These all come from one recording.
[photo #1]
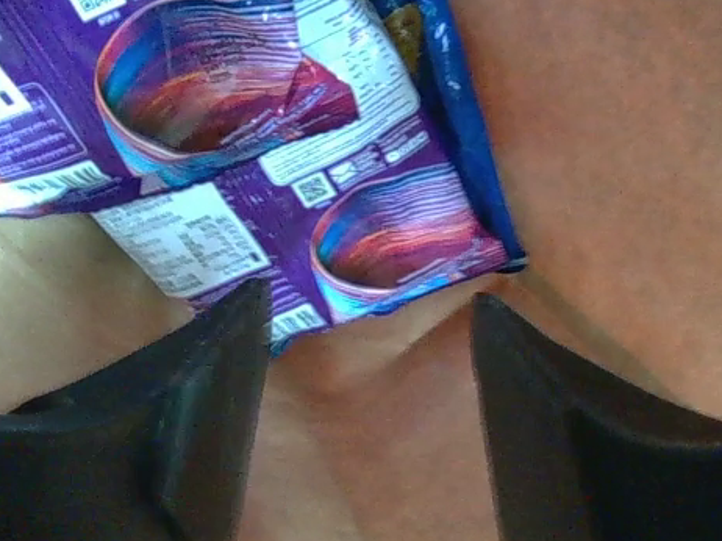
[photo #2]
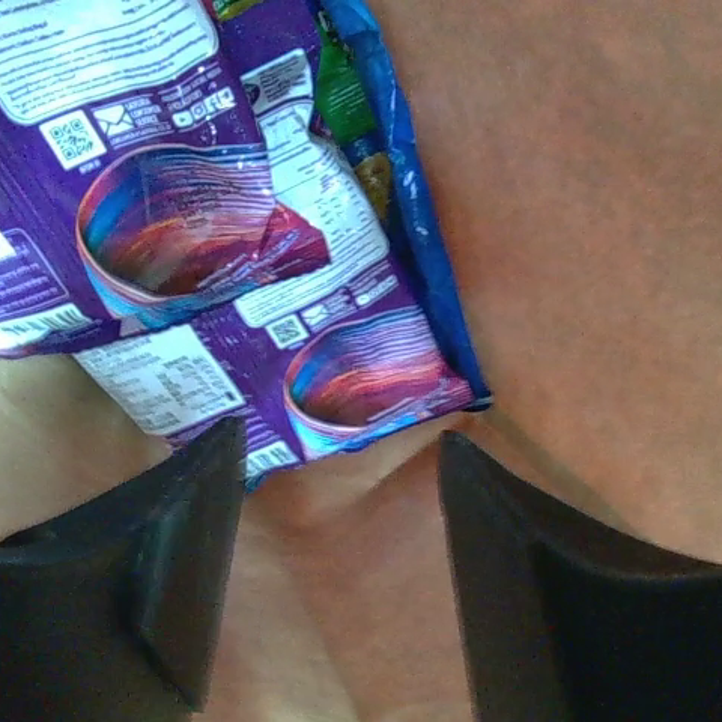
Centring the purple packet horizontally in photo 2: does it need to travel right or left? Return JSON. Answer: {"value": "right"}
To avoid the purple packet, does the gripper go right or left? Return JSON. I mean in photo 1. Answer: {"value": "right"}
